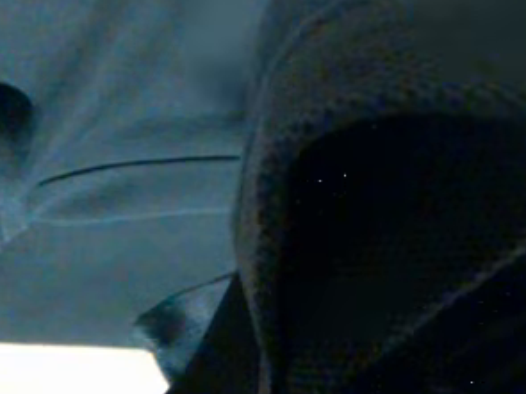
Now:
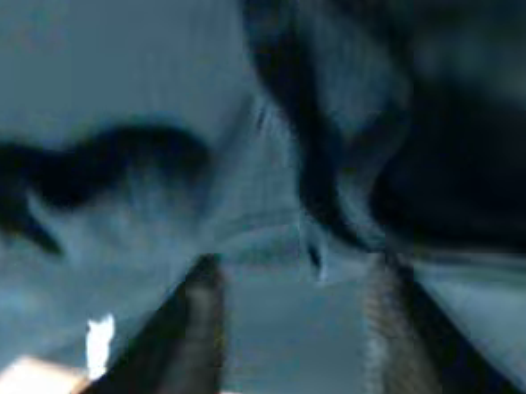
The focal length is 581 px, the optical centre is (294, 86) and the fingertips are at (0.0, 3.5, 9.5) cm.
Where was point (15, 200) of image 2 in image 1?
out of view
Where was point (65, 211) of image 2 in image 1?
out of view
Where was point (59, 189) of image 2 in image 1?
out of view
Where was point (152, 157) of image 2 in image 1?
out of view
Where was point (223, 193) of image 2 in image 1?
[48, 141]
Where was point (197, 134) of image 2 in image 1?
[23, 89]
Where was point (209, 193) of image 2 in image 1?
[33, 140]
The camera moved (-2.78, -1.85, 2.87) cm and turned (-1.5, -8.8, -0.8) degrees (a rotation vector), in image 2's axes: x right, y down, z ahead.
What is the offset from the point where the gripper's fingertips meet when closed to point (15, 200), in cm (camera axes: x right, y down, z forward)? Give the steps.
Same point in image 1: out of view, so can't triangulate
Depth ~ 15.7 cm
Right of the camera = (x - centre x) * depth / focal length = (15 - 294) * 15.7 / 581 = -7.5 cm
Down from the camera = (y - centre y) * depth / focal length = (200 - 86) * 15.7 / 581 = 3.1 cm
Offset = (right, down, depth) - fingertips = (-7.5, 3.1, 15.7) - (0.0, 3.5, 9.5) = (-7.5, -0.4, 6.2) cm
Between the fingers? no
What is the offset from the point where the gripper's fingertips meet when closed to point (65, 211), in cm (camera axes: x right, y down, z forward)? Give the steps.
Same point in image 1: out of view, so can't triangulate
Depth ~ 15.3 cm
Right of the camera = (x - centre x) * depth / focal length = (65 - 294) * 15.3 / 581 = -6.0 cm
Down from the camera = (y - centre y) * depth / focal length = (211 - 86) * 15.3 / 581 = 3.3 cm
Offset = (right, down, depth) - fingertips = (-6.0, 3.3, 15.3) - (0.0, 3.5, 9.5) = (-6.0, -0.2, 5.8) cm
Between the fingers? no
